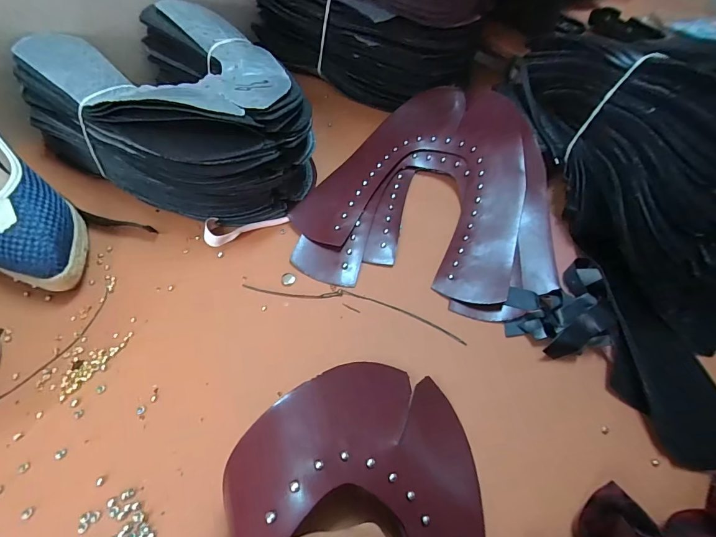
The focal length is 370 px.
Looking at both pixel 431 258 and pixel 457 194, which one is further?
pixel 457 194

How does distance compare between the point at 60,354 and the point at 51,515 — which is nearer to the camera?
the point at 51,515

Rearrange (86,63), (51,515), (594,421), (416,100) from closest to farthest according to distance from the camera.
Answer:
(51,515) < (594,421) < (86,63) < (416,100)

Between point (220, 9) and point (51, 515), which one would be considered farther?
point (220, 9)

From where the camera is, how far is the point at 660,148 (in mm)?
321

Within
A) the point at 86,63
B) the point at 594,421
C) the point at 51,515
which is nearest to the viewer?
the point at 51,515

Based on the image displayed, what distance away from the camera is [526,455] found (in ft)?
0.97

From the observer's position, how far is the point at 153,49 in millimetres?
449

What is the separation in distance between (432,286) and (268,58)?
0.30m

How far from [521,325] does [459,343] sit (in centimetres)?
6.2

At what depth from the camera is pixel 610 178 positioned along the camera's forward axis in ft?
1.17

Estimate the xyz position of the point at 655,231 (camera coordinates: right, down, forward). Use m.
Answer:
(0.254, -0.032, 0.315)

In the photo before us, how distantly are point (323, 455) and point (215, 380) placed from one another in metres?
0.12

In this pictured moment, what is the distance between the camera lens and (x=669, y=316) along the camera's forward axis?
344 millimetres

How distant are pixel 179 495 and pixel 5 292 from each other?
0.770ft

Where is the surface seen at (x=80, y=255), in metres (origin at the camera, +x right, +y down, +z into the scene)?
(-0.241, -0.011, 0.322)

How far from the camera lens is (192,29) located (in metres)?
0.40

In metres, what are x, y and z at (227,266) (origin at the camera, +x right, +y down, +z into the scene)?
(-0.123, -0.001, 0.348)

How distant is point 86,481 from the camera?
0.25 meters

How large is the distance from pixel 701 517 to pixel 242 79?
1.610ft

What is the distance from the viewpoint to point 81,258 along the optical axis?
0.32 m

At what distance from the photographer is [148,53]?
17.80 inches

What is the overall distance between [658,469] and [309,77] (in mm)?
576
